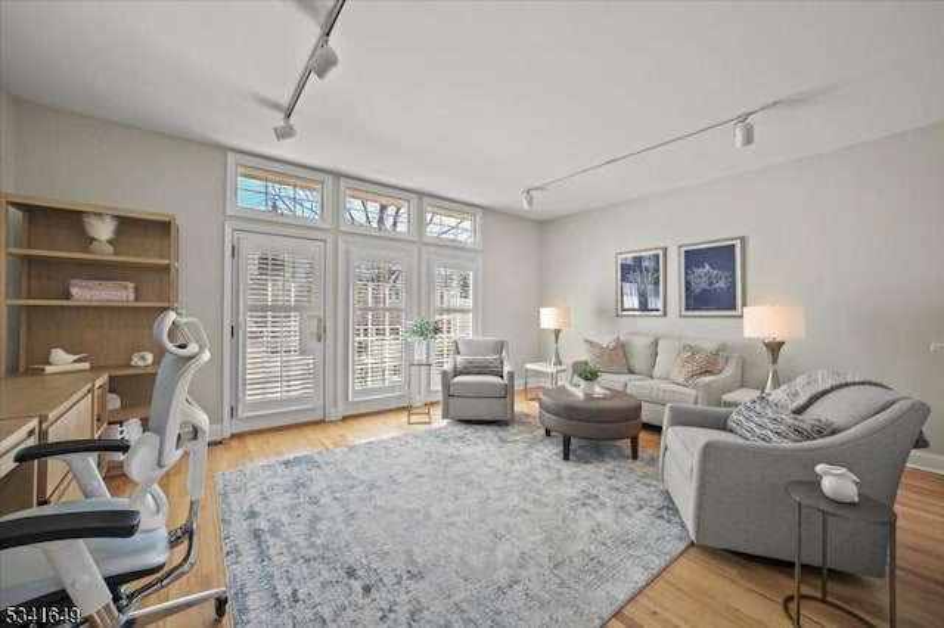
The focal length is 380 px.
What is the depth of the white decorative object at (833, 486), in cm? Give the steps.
Edges: (818, 481), (859, 481)
Physical size ≈ 15.8 cm
Apparent size = 859 - 818 = 41 px
Depth = focal length * physical size / apparent size = 380 * 15.8 / 41 = 146.4 cm
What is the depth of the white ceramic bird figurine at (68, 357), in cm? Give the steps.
Edges: (49, 350), (87, 357)
Physical size ≈ 26.9 cm
Apparent size = sqrt((87 - 49)^2 + (357 - 350)^2) = 39 px
Depth = focal length * physical size / apparent size = 380 * 26.9 / 39 = 262.1 cm
